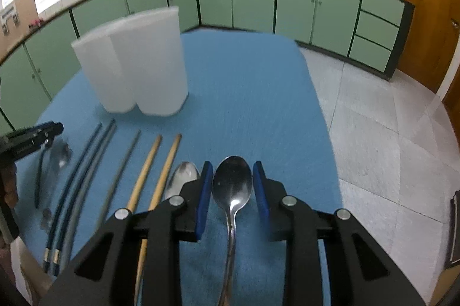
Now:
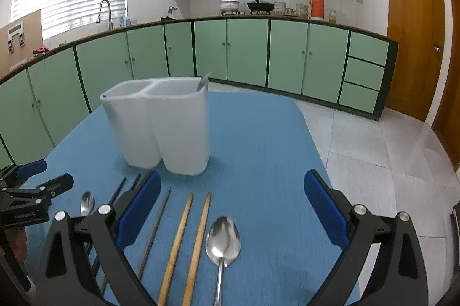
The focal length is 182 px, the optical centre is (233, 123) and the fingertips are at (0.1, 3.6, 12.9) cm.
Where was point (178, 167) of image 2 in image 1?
[150, 107]
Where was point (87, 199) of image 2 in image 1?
[65, 152]
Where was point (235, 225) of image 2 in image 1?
[197, 172]
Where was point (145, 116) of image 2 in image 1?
[113, 54]
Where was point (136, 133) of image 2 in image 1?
[107, 76]
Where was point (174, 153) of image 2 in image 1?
[143, 92]
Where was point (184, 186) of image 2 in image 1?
[155, 128]
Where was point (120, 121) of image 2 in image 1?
[90, 66]
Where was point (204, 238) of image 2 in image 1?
[165, 186]
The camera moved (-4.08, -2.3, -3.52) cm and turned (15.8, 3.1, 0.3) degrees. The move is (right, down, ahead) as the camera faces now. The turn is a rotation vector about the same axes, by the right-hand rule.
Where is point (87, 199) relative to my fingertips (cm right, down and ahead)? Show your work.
Same point in image 1: (65, 152)
Lens distortion: too large to triangulate
Estimated depth ≈ 17.7 cm
Right of the camera ≈ -20.4 cm
Down from the camera ≈ 10.7 cm
Offset = (right, down, depth) − fingertips = (-20.4, 10.7, 17.7) − (0.1, 3.6, 12.9) = (-20.5, 7.1, 4.8) cm
Between the fingers? no
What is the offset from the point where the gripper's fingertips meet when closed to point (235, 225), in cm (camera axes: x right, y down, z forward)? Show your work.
Same point in image 1: (197, 172)
Lens distortion: noticeable, but triangulation still works here
Without the rotation = (197, 172) rotated by (-15.8, -3.1, -0.3) degrees = (182, 233)
Shift in x = 182 − 235 = -53 px
Pixels from centre = 182 − 233 = -51 px
Depth = (focal length × move right − pixels from centre × move ahead) ÷ shift = (182 × (-4.08) − (-51) × (-3.52)) ÷ (-53) = (-742.56 − 179.52) ÷ (-53) = -922.08 ÷ (-53) = 17.4 cm
Right of the camera ≈ 0.2 cm
Down from the camera ≈ 11.1 cm
Offset = (right, down, depth) − fingertips = (0.2, 11.1, 17.4) − (0.1, 3.6, 12.9) = (0.1, 7.5, 4.5) cm
Between the fingers? no
